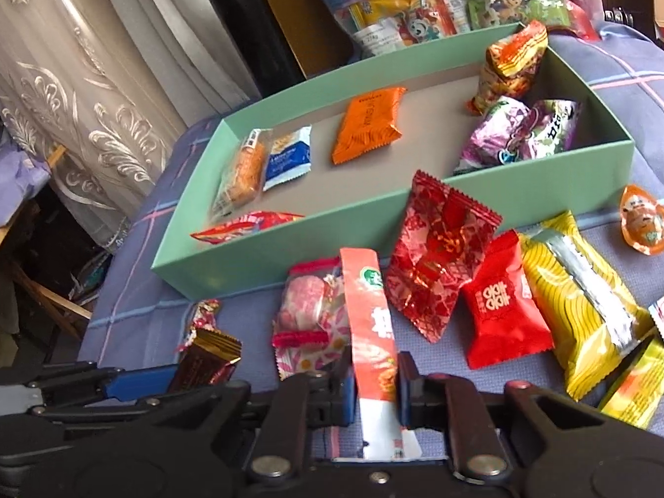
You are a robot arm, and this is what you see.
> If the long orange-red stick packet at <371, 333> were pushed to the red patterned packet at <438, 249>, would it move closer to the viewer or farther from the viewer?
farther
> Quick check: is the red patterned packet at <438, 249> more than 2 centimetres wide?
yes
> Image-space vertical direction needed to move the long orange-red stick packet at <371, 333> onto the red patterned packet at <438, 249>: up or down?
up
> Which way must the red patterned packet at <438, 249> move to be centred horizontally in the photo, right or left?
left
